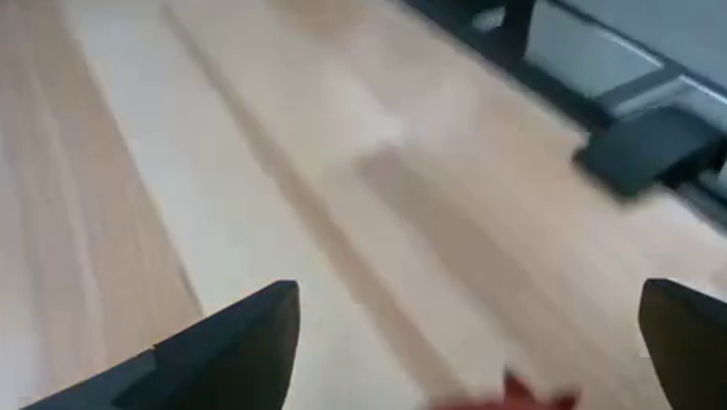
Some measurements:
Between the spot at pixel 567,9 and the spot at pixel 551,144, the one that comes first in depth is the spot at pixel 551,144.
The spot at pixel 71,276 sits 15.7 cm from the camera.
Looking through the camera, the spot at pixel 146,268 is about 15.7 cm away.
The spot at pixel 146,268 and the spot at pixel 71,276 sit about 2.0 cm from each other.
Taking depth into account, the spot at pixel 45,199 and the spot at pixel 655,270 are 18.7 cm apart.
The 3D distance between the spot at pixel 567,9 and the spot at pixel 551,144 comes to 217.6 cm.
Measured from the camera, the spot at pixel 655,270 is 14.4 cm away.
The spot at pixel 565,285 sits 14.3 cm from the camera.
